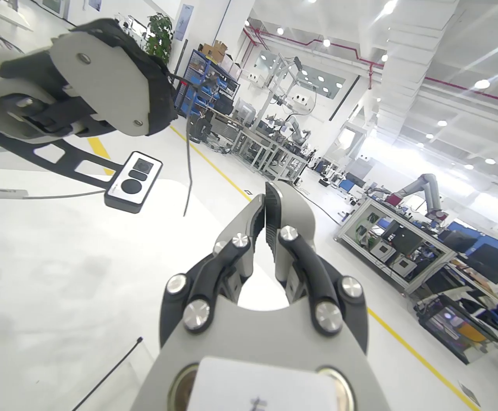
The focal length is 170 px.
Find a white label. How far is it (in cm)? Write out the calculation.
Pixel: (225, 384)
Opposite edges: (194, 383), (334, 383)
Apparent size = 334 − 194 = 140 px
Actual size ≈ 3.4 cm
Distance = focal length × actual size / apparent size = 170 × 3.4 / 140 = 4.1 cm
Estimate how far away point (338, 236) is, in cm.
300.6
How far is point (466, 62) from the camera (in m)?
3.333
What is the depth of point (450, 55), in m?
3.409
